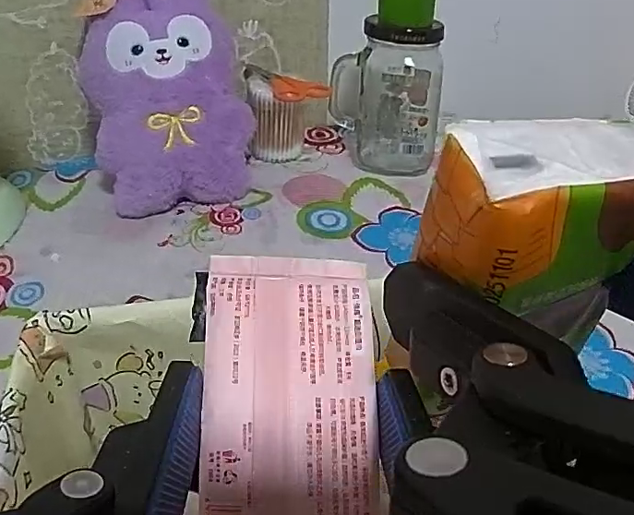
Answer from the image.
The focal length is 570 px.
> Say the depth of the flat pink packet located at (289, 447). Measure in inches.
4
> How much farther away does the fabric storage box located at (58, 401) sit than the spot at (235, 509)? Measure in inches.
4
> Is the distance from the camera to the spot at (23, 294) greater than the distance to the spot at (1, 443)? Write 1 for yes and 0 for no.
1
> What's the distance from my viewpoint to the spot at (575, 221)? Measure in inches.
4
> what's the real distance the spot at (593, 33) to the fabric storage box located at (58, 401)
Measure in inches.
31
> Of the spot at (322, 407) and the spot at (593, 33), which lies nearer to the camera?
spot at (322, 407)
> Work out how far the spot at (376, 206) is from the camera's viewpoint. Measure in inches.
19
